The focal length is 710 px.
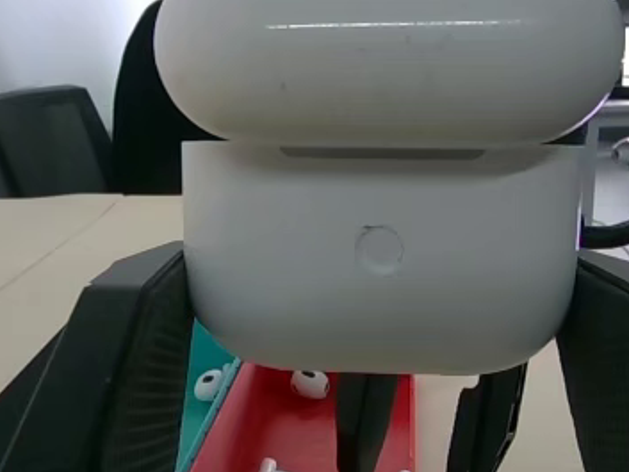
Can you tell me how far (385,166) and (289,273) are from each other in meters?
0.017

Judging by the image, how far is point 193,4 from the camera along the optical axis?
0.078m

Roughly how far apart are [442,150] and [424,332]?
0.87 inches

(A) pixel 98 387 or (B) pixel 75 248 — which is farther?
(B) pixel 75 248

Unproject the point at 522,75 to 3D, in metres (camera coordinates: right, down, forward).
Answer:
(0.022, -0.017, 0.073)

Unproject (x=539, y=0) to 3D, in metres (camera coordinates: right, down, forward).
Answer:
(0.024, -0.025, 0.073)

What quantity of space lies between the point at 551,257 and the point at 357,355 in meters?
0.027

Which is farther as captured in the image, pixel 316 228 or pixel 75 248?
pixel 75 248

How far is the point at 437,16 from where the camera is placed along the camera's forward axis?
0.240 ft

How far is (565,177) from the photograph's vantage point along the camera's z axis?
0.084m

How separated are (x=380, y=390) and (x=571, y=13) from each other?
0.447 ft

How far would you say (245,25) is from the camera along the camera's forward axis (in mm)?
76

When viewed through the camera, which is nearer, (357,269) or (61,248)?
(357,269)

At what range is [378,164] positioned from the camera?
0.275 ft

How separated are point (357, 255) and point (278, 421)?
229 mm

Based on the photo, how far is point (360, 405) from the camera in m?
0.192

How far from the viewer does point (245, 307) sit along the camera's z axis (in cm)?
8.8

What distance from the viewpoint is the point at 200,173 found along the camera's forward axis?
0.293 feet

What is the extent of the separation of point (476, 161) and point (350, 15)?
0.075ft

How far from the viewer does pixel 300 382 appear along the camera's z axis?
0.309 meters

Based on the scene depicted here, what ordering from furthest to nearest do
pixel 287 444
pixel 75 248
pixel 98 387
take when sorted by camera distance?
pixel 75 248, pixel 287 444, pixel 98 387

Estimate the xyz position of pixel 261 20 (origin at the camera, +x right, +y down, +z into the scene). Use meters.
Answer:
(-0.006, -0.023, 0.075)

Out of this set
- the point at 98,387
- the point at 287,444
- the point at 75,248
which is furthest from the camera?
the point at 75,248
